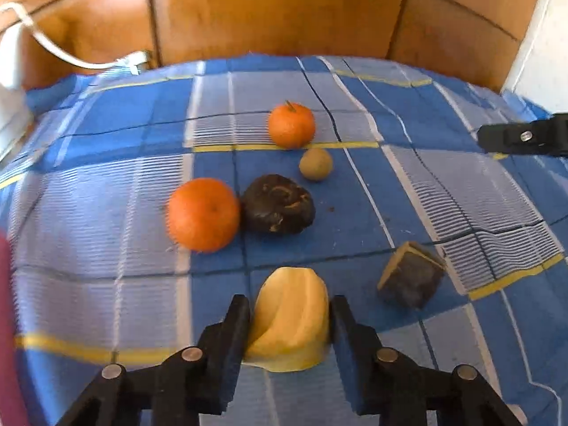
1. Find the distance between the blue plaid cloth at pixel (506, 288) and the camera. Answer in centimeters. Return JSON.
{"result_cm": 15.7}
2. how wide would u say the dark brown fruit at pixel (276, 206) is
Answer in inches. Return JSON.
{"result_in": 1.7}
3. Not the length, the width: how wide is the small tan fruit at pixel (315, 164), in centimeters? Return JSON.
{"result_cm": 2.3}
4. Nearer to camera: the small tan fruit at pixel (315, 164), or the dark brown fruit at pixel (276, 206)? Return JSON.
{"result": "dark brown fruit"}
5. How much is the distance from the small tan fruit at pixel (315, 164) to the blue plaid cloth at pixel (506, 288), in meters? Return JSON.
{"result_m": 0.178}
